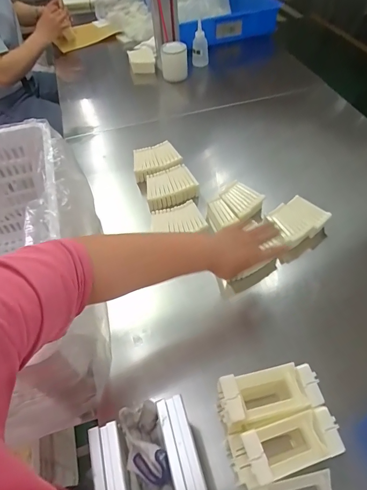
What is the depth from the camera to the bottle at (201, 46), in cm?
109.4
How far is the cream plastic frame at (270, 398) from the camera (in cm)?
41.9
